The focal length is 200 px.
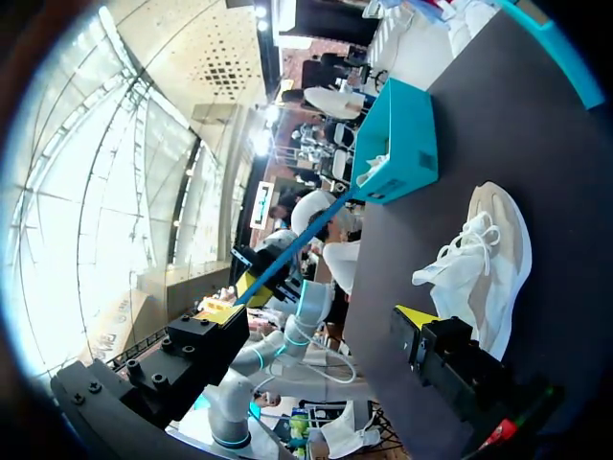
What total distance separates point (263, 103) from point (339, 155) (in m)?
4.079

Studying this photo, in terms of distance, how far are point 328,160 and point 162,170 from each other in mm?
4323

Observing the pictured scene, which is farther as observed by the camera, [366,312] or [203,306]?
[203,306]

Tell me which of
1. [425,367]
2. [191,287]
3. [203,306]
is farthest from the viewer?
[191,287]

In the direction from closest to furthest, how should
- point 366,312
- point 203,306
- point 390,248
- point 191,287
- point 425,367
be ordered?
1. point 425,367
2. point 390,248
3. point 366,312
4. point 203,306
5. point 191,287

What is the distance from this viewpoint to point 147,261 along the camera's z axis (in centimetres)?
367.3

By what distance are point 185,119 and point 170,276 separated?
457.1 cm

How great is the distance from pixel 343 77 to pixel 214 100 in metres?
4.024

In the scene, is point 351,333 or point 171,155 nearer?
point 351,333

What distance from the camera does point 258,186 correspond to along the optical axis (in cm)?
641.7

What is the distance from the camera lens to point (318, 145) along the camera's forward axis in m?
4.262

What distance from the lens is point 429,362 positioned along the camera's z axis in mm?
63

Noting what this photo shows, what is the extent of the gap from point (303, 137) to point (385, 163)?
4.459m

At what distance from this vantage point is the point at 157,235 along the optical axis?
158.12 inches

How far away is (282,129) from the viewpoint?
18.606ft

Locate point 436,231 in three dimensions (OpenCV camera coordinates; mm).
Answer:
(266, -10, 410)

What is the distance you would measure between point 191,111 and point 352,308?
6568 mm

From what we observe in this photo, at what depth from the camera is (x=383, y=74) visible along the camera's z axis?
9.606 feet

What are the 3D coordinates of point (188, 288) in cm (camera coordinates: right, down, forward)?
(-406.8, 163.6, 509.3)

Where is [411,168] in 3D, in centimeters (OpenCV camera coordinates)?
(20.9, -15.5, 41.2)

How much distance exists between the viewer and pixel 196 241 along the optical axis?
557.7 cm

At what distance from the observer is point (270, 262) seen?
1.051 ft

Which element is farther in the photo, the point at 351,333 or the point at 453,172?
the point at 351,333
